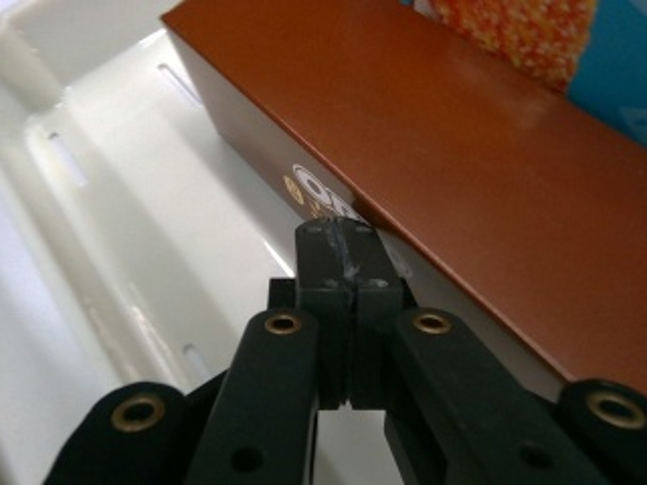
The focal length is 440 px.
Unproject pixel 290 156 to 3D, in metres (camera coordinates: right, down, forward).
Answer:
(-0.008, -0.020, 0.102)

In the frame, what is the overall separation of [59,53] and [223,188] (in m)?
0.099

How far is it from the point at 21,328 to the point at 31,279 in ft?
0.058

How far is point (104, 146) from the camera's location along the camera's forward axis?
6.84 inches

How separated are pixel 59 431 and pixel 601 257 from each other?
0.485ft

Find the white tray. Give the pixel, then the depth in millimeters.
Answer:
(112, 203), 161 millimeters

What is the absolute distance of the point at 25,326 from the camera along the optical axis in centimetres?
14.4

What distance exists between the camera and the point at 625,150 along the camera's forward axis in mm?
98

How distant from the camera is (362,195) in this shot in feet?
0.280

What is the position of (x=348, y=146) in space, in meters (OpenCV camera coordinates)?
(0.005, -0.020, 0.092)

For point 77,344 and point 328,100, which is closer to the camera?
point 328,100

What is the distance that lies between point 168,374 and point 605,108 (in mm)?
134

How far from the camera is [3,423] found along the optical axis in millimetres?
131

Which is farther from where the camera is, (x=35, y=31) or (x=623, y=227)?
(x=35, y=31)

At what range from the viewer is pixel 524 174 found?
97 mm

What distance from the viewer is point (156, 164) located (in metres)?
0.167

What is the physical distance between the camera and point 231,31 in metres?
0.113

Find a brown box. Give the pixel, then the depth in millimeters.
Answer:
(486, 172), 97 millimeters

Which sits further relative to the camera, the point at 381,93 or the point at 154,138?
the point at 154,138
